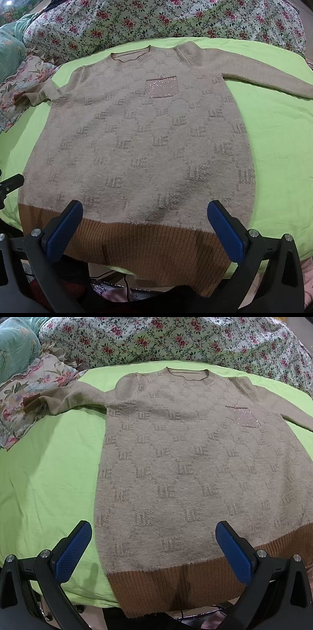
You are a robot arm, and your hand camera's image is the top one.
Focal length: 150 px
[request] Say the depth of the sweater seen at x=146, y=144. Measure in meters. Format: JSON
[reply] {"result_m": 0.243}
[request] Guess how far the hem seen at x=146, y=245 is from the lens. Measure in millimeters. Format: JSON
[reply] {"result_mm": 149}
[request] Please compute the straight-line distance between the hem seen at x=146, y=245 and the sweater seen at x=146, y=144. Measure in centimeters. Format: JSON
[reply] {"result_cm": 15.4}
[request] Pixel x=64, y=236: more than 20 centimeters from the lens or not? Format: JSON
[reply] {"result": false}
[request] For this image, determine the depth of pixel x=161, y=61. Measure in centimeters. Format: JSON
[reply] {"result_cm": 37.9}
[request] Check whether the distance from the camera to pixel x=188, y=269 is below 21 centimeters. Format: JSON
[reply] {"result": true}
